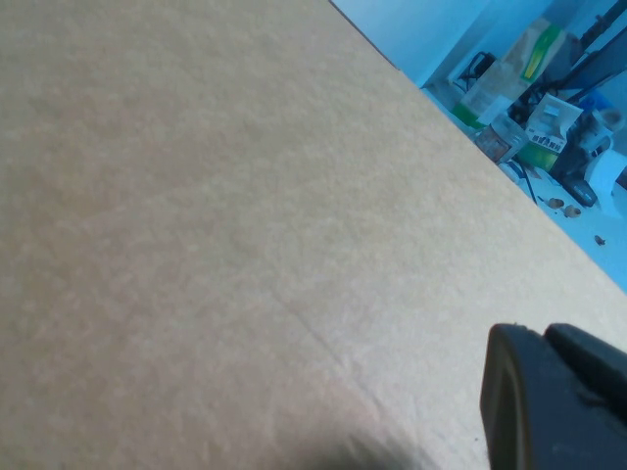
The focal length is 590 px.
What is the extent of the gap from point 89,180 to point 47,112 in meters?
0.02

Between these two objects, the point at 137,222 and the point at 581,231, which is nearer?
the point at 137,222

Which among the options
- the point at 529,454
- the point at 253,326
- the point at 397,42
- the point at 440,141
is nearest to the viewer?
the point at 529,454

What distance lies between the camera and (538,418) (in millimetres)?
82

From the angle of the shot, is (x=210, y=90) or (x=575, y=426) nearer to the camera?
(x=575, y=426)

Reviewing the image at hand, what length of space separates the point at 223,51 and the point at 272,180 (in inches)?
2.25

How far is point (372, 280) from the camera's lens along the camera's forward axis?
0.15 metres

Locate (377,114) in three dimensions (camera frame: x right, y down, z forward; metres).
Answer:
(0.027, -0.049, 0.225)

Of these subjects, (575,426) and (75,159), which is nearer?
(575,426)

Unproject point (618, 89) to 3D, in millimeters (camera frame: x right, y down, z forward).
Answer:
(765, -377, 1471)

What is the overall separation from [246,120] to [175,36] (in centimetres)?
3.6

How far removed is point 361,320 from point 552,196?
4.034 ft

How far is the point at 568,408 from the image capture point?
85 mm

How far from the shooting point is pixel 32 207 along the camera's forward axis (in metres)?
0.11

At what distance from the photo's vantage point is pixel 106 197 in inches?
4.85

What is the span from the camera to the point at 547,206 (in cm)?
120.8

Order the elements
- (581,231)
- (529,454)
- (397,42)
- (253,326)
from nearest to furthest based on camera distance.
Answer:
1. (529,454)
2. (253,326)
3. (397,42)
4. (581,231)

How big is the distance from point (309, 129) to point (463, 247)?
0.06 m

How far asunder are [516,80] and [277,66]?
120.7 cm

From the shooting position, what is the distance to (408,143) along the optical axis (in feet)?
0.73

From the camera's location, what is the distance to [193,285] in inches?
4.73

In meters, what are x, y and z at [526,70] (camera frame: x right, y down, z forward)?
(0.467, -0.369, 1.276)

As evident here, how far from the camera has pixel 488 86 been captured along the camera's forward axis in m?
1.31
